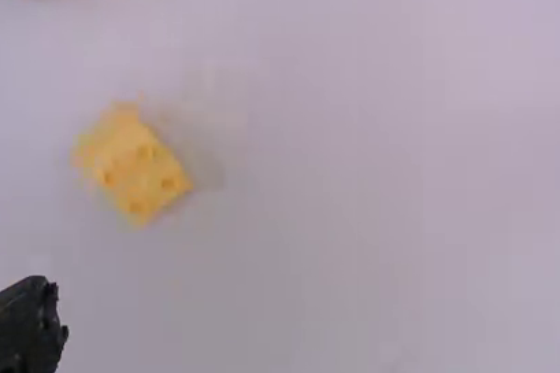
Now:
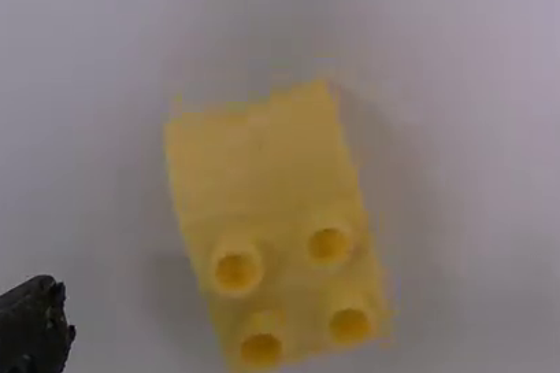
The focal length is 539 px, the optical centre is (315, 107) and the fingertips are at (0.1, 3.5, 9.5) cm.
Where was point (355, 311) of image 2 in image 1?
[168, 179]
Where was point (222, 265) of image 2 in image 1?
[109, 181]
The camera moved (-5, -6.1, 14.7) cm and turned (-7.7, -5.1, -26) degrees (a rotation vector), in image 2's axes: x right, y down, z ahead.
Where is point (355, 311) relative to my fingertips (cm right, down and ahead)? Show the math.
Same point in image 1: (168, 179)
Lens distortion: small
Corrected for the turn = (168, 179) rotated by (7.7, 5.1, 26) degrees = (217, 48)
Shift in y = 48 - 311 = -263 px
Pixels from centre = 48 - 107 = -59 px
Depth = (focal length * move down - pixels from centre * move ahead) / shift = (539 * (-6.1) - (-59) * 14.7) / (-263) = (-3287.9 - (-867.3)) / (-263) = -2420.6 / (-263) = 9.2 cm
Right of the camera = (x - centre x) * depth / focal length = (355 - 315) * 9.2 / 539 = 0.7 cm
Down from the camera = (y - centre y) * depth / focal length = (311 - 107) * 9.2 / 539 = 3.5 cm
From the fingertips = (right, down, depth) - fingertips = (0.7, 3.5, 9.2) - (0.1, 3.5, 9.5) = (0.6, 0.0, -0.3) cm
Between the fingers? yes
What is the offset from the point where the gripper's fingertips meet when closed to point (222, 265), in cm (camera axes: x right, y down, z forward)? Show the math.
Same point in image 1: (109, 181)
Lens distortion: small
Corrected for the turn = (109, 181) rotated by (7.7, 5.1, 26) degrees = (165, 25)
Shift in y = 25 - 265 = -240 px
Pixels from centre = 25 - 107 = -82 px
Depth = (focal length * move down - pixels from centre * move ahead) / shift = (539 * (-6.1) - (-82) * 14.7) / (-240) = (-3287.9 - (-1205.4)) / (-240) = -2082.5 / (-240) = 8.7 cm
Right of the camera = (x - centre x) * depth / focal length = (222 - 315) * 8.7 / 539 = -1.5 cm
Down from the camera = (y - centre y) * depth / focal length = (265 - 107) * 8.7 / 539 = 2.6 cm
From the fingertips = (right, down, depth) - fingertips = (-1.5, 2.6, 8.7) - (0.1, 3.5, 9.5) = (-1.6, -0.9, -0.8) cm
Between the fingers? maybe
